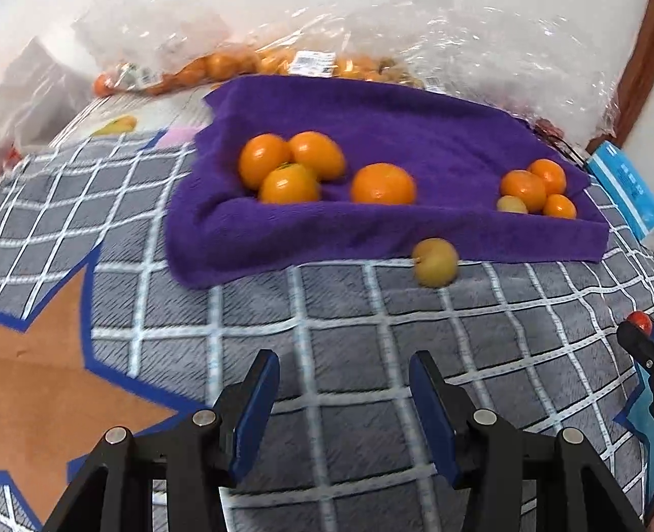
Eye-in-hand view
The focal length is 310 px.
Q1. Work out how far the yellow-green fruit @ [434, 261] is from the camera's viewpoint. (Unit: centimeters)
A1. Roughly 16.0 centimeters from the viewpoint.

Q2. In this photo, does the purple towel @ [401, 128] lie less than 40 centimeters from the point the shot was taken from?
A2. yep

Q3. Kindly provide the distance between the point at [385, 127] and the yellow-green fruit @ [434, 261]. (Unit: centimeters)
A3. Around 18.0 centimeters.

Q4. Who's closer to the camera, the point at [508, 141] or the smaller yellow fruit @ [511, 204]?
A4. The smaller yellow fruit @ [511, 204], by the look of it.

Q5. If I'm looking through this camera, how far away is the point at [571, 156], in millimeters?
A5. About 353 millimeters from the camera.

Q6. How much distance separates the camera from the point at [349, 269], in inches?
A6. Depth: 6.7 inches.

